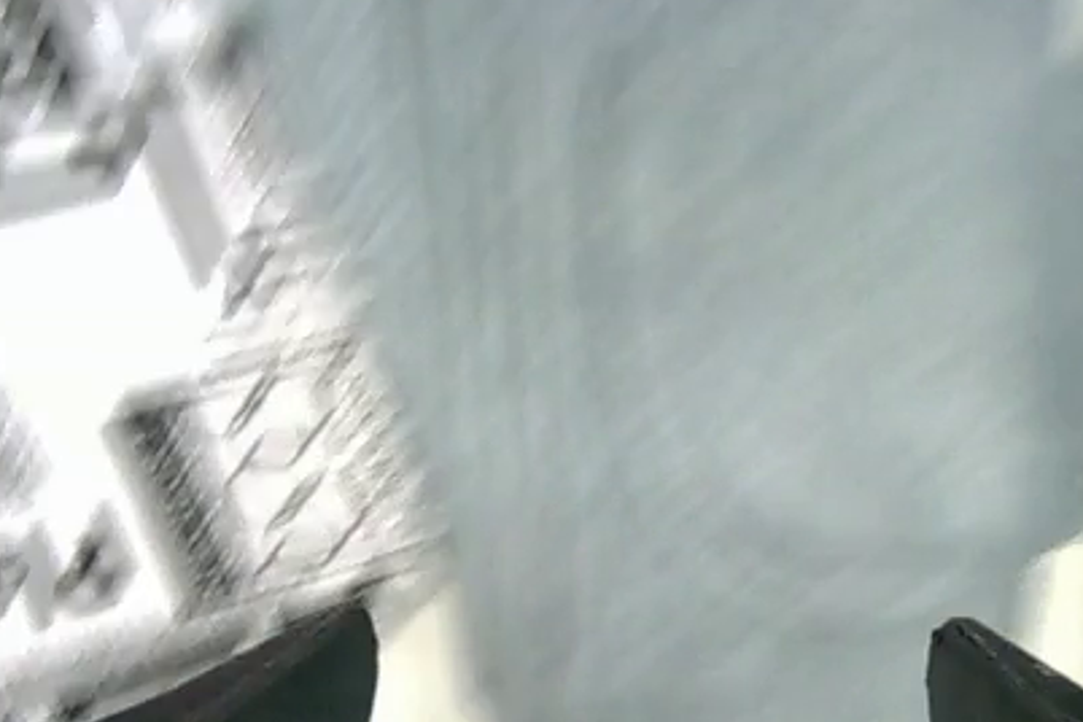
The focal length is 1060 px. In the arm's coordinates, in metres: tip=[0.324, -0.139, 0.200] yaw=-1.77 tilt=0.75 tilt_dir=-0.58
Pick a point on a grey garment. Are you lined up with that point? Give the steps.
Grey garment: pixel (744, 216)
Going straight down, the gripper lands at: (504, 492)
Offset right in the image ≈ 0.060 m
Offset up in the image ≈ 0.067 m
Image right, in the arm's axes = (cos(yaw), sin(yaw)) = (cos(-1.77), sin(-1.77)) = (-0.198, -0.980)
Image up, in the arm's axes = (-sin(yaw), cos(yaw)) = (0.980, -0.198)
Move = offset right · image right + offset up · image up = 0.060 · (-0.198, -0.980) + 0.067 · (0.980, -0.198) = (0.054, -0.072) m
Goal = tip + move = (0.324, -0.139) + (0.054, -0.072) = (0.378, -0.211) m
Distance to move = √(0.054² + (-0.072)²) = 0.090 m
Lined up (within 0.02 m)? 0.090 ≥ 0.02, so no
